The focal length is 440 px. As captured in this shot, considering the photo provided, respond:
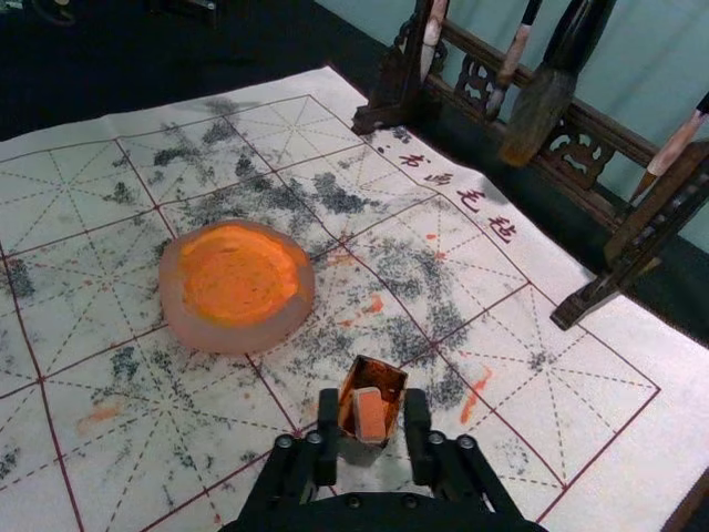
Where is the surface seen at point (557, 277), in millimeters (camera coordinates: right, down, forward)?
(151, 8, 318)

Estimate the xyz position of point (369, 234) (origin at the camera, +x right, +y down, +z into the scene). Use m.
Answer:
(0.013, -0.023, 0.323)

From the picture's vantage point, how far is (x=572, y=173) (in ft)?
0.984

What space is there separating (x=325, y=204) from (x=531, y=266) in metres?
0.163

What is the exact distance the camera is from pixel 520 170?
0.401m

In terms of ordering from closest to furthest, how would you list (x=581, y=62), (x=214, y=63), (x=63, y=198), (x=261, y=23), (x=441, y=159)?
(x=581, y=62), (x=63, y=198), (x=441, y=159), (x=214, y=63), (x=261, y=23)

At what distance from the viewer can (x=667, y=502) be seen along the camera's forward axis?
220 mm

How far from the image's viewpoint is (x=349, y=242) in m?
0.318

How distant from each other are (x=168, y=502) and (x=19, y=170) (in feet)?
0.927

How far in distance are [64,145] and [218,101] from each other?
0.471 feet

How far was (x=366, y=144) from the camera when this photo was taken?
1.337 ft

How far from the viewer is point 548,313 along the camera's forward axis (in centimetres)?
29.6

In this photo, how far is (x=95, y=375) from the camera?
23.4 centimetres

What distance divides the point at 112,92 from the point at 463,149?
0.343 meters

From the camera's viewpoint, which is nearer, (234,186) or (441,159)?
(234,186)

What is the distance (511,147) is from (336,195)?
0.136 meters

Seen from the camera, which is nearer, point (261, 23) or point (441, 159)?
point (441, 159)

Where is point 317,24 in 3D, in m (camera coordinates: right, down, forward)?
(-0.046, -0.326, 0.586)

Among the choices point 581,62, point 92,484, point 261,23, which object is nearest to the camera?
point 92,484

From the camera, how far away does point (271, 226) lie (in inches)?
12.71

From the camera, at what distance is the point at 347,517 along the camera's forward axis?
10.4cm

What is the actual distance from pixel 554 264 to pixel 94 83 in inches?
17.81
